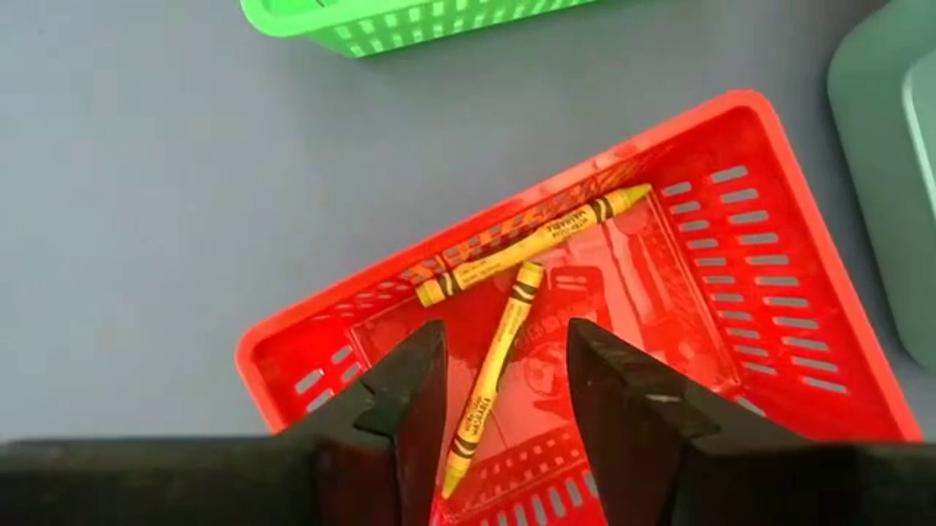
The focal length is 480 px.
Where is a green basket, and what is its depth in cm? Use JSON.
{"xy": [385, 24], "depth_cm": 13.5}
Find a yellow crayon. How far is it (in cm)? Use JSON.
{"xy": [616, 202], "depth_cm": 16.8}
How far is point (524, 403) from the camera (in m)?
0.179
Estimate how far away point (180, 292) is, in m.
0.178
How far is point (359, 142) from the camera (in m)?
0.175
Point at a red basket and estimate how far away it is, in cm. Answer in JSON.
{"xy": [707, 275], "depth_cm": 17.0}
